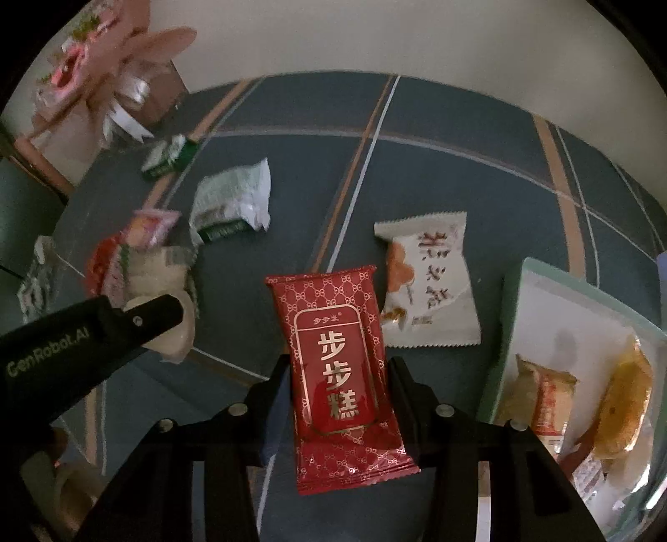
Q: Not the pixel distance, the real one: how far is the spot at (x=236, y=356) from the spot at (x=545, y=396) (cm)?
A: 19.7 cm
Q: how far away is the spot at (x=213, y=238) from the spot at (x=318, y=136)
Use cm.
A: 14.0 cm
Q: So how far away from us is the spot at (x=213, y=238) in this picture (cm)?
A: 19.4 cm
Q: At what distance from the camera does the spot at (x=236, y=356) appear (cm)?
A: 16.8 cm
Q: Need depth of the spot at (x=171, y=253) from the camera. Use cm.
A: 17.3 cm
